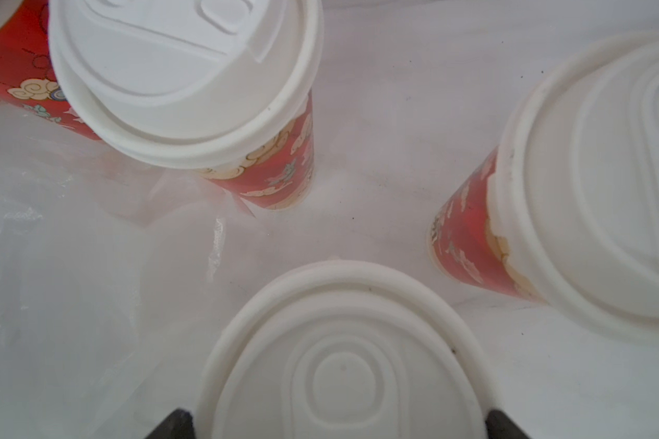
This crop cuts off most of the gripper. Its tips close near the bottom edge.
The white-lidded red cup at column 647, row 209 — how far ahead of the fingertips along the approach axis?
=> That'd be 2.3 cm.
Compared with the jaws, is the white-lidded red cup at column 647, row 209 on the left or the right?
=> The answer is right.
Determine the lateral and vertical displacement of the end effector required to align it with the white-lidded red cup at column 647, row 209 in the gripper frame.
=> Go 8.1 cm to the right and 5.2 cm up.
